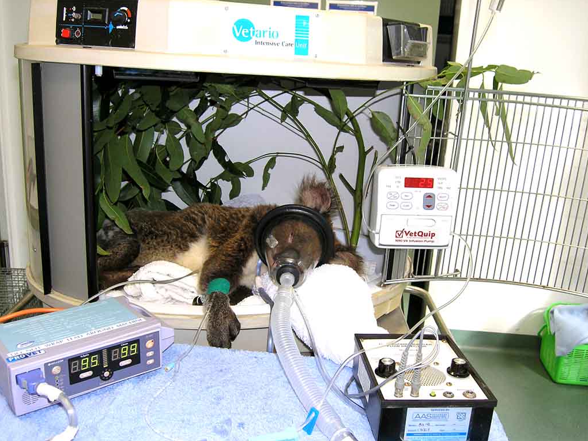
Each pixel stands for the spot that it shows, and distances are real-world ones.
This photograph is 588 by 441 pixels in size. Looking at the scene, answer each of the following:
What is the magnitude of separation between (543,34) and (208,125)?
1607 mm

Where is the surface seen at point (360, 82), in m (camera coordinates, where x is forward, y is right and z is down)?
(1.61, 0.21, -0.44)

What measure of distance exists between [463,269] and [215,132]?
1.05 m

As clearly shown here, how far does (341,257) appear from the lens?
1472 mm

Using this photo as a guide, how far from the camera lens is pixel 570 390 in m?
2.26

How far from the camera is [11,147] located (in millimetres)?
2168

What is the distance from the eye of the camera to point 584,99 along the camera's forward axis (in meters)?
1.16

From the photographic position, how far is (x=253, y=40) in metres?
1.12

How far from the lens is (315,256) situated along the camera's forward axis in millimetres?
1311

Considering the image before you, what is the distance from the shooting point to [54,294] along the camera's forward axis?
1321 mm

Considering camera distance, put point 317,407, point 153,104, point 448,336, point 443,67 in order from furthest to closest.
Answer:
1. point 443,67
2. point 153,104
3. point 448,336
4. point 317,407

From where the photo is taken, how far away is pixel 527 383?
230 centimetres

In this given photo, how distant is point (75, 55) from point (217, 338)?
2.44 feet

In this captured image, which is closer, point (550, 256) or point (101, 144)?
point (101, 144)

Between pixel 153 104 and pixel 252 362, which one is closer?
pixel 252 362

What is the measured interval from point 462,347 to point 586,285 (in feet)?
2.29

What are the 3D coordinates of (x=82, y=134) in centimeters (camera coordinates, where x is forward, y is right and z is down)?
(116, -49, -20)

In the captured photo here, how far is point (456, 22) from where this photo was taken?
88.2 inches

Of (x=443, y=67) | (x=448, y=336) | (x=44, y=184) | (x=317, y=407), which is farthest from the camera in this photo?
(x=443, y=67)

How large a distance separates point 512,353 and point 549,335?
0.80ft

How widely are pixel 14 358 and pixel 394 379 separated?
0.64 metres

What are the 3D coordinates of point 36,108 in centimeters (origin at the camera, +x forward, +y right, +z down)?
(118, -61, -26)

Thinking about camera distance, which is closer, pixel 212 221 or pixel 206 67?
pixel 206 67
